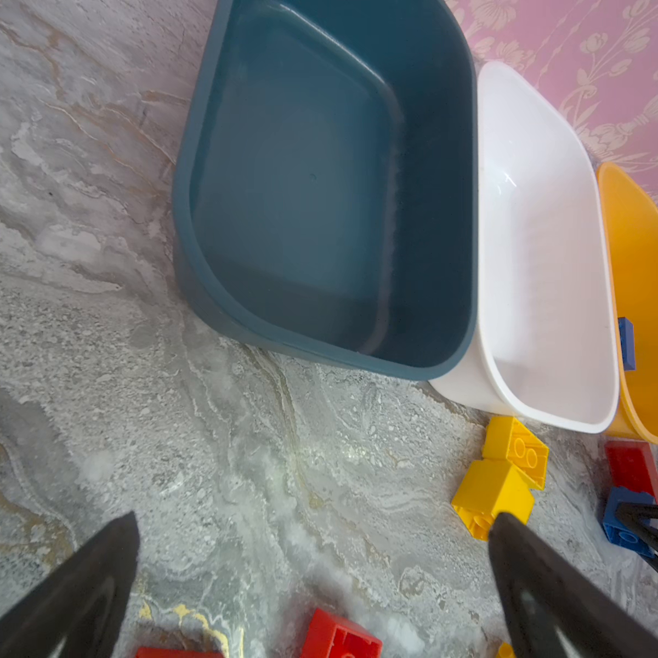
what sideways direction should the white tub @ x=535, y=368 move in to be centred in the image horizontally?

Left

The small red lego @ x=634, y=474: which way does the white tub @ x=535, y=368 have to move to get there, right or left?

Right

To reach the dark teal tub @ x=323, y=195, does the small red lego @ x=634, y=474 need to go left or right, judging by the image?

Left

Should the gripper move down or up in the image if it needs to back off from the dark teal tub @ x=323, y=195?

Down

